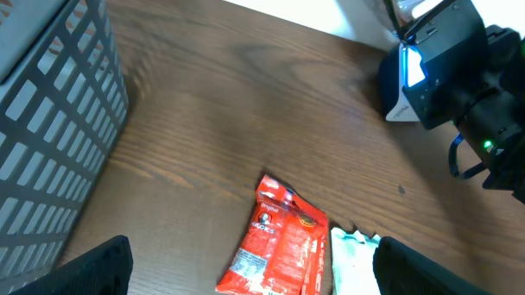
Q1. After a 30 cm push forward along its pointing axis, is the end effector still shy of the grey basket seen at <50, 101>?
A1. No

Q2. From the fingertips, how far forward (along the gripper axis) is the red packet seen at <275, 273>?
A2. 18.3 cm

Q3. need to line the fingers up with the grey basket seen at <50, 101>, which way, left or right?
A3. Left

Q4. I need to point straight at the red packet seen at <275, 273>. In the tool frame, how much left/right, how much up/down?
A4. Right 3.1 cm, then down 22.5 cm

